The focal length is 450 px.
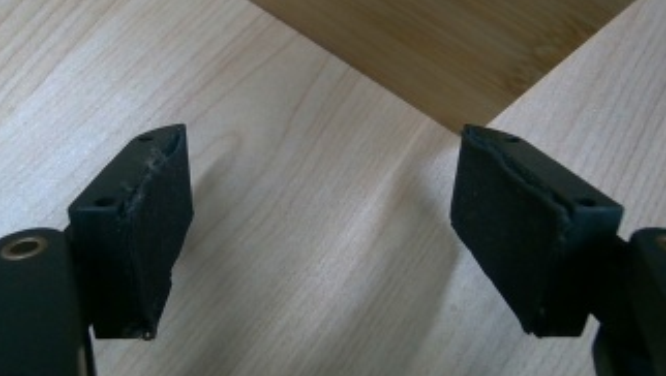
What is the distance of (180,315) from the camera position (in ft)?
0.316

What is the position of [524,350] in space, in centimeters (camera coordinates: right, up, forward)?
(4.3, -3.6, 10.6)

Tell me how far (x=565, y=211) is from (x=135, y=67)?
0.100 m

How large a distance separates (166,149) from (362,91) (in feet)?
0.189

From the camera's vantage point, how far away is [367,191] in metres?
0.110

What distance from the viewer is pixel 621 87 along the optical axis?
0.429ft

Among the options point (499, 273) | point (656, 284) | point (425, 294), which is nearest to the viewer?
point (656, 284)

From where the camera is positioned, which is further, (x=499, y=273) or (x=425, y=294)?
(x=425, y=294)

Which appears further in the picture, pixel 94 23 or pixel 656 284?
pixel 94 23

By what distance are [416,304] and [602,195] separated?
51 millimetres

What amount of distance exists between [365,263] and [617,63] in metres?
0.095

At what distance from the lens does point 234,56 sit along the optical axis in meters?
0.114

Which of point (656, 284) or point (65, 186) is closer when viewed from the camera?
point (656, 284)

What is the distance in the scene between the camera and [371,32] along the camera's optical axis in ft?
0.337

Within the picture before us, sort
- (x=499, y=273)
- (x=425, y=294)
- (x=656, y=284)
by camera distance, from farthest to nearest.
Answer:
(x=425, y=294)
(x=499, y=273)
(x=656, y=284)

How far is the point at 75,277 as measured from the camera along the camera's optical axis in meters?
0.056

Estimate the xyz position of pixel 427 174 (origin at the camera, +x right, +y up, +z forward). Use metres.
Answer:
(0.023, 0.003, 0.114)

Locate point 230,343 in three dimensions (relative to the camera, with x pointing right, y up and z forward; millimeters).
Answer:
(-22, -34, 96)

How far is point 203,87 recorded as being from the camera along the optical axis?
0.364ft

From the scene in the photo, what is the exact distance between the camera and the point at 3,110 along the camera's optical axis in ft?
0.334

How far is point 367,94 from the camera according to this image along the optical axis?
0.117m

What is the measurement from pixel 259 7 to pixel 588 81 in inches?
3.68

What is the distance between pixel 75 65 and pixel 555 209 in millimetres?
111
